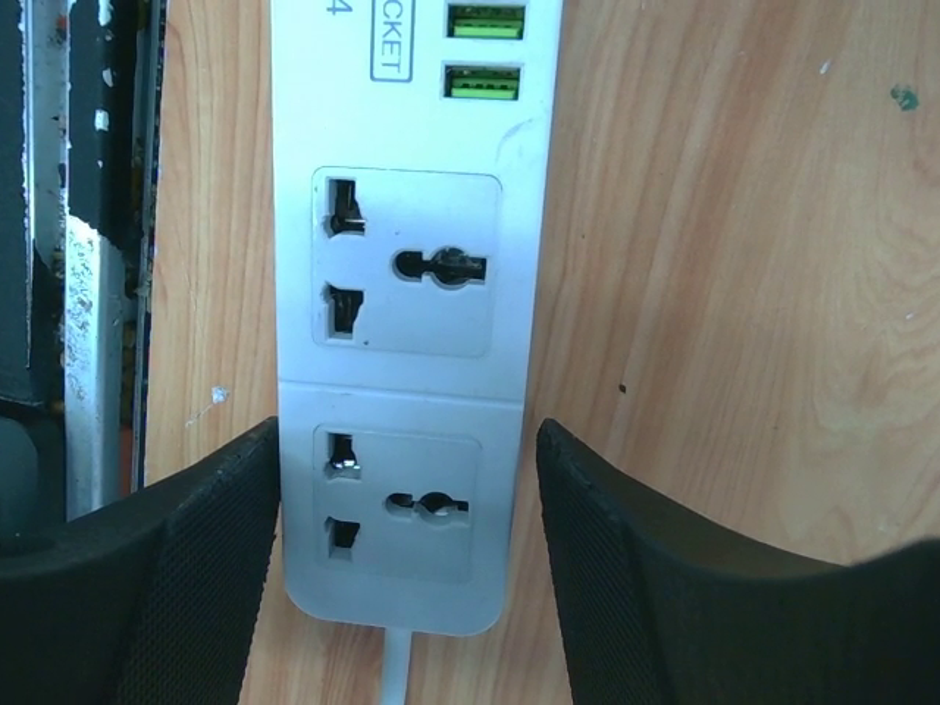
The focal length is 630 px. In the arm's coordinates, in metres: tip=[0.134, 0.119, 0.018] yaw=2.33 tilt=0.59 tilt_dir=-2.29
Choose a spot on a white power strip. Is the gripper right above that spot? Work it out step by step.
White power strip: pixel (411, 80)
Spot straight below the gripper: (409, 431)
Gap right in the picture ~ 0.004 m
Gap up in the picture ~ 0.074 m
Picture right, in the arm's axes = (cos(yaw), sin(yaw)) = (cos(2.33), sin(2.33)) = (-0.688, 0.725)
Picture up, in the arm's axes = (-sin(yaw), cos(yaw)) = (-0.725, -0.688)
Move = gap right * picture right + gap up * picture up = 0.004 * (-0.688, 0.725) + 0.074 * (-0.725, -0.688) = (-0.056, -0.048) m
Goal = tip + move = (0.134, 0.119) + (-0.056, -0.048) = (0.078, 0.071) m
Distance to move = sqrt((-0.056)**2 + (-0.048)**2) = 0.074 m
Lined up (within 0.02 m)? 0.074 >= 0.02, so no
